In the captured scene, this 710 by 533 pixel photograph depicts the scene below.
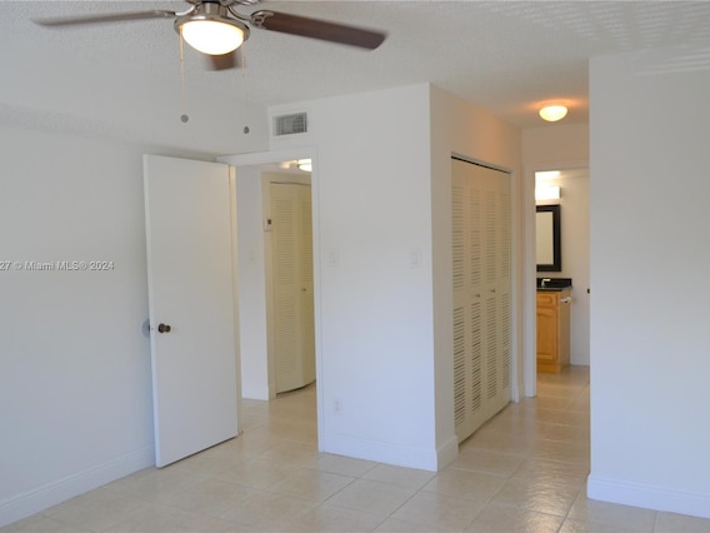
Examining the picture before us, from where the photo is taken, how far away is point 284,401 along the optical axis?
557 cm

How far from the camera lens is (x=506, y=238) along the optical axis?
17.3 feet

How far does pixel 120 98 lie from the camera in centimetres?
340

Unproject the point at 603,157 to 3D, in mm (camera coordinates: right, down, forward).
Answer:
(1351, -596, 3323)

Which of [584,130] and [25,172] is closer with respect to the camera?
[25,172]

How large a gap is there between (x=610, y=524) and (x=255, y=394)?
3.41 meters

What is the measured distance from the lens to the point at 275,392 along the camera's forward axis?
5.68 metres

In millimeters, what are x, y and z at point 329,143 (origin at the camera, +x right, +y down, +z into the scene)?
(-173, -832, 4121)

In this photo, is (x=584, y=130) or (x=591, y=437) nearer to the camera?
(x=591, y=437)

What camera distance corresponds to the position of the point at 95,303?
144 inches

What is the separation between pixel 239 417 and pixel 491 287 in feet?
7.30

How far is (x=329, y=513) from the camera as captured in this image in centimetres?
327

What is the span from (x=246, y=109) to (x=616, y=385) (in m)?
2.93

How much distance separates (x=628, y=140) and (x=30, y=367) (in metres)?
3.43

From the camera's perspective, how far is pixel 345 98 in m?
4.03

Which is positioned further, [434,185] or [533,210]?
[533,210]

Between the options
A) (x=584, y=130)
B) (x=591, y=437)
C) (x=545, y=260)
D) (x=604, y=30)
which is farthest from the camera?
(x=545, y=260)

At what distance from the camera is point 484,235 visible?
15.5ft

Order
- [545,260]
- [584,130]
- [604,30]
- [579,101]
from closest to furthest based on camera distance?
[604,30]
[579,101]
[584,130]
[545,260]

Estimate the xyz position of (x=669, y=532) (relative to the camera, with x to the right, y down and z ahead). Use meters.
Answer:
(1.54, 1.30, 2.98)

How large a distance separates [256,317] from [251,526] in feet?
8.60

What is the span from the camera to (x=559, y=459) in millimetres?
3973

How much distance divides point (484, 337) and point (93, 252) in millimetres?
2891
